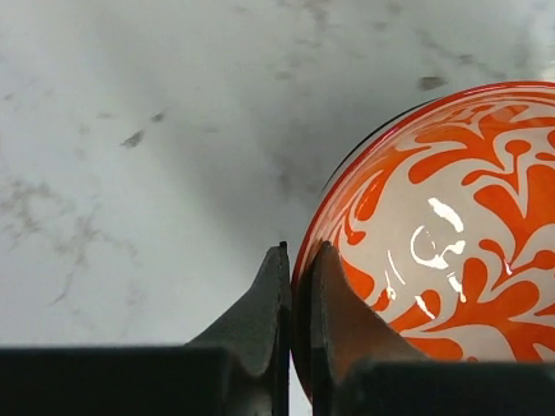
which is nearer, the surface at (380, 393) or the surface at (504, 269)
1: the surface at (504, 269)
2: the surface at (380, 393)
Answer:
2
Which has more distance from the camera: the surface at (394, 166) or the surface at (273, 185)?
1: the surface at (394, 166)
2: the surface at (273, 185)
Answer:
2
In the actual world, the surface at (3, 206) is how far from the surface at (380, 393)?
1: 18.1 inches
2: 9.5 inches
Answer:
2
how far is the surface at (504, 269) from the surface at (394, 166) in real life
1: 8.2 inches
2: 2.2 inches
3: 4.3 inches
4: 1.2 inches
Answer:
2
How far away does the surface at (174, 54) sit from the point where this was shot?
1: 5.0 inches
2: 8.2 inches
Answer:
2
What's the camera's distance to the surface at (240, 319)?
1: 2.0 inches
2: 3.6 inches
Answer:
2
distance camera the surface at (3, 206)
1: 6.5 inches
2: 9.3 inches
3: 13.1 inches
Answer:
2
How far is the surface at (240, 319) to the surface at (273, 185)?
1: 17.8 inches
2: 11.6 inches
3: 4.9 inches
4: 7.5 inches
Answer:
3
